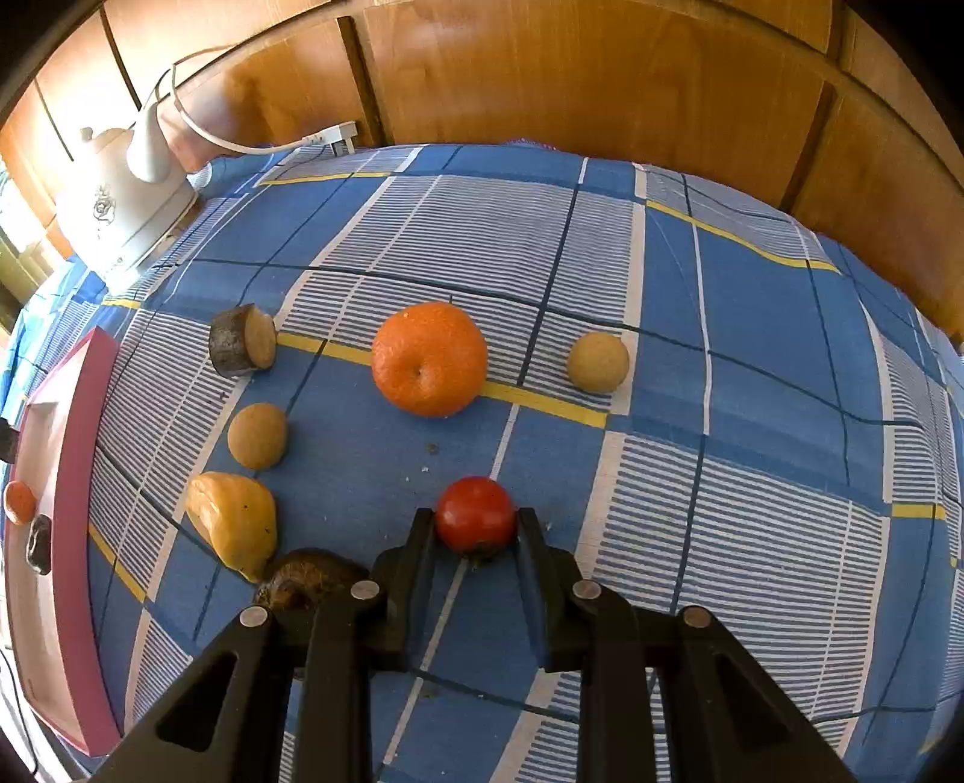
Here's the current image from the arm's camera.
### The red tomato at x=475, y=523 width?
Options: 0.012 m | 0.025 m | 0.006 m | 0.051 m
0.025 m

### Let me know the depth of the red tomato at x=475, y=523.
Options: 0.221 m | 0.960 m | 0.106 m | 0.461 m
0.106 m

